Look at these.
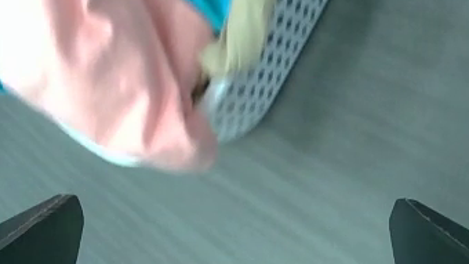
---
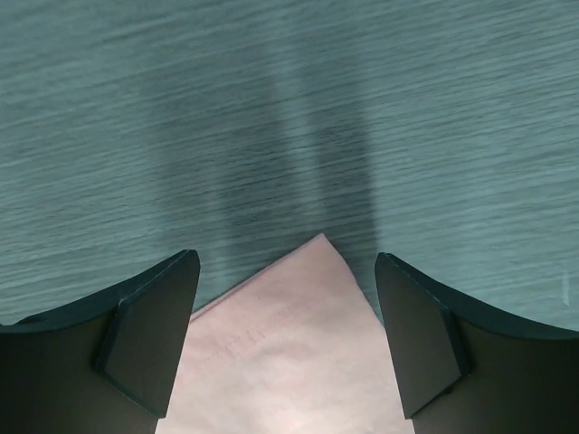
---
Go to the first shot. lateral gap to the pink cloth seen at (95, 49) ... 63 mm to the left
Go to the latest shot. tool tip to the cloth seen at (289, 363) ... 62 mm
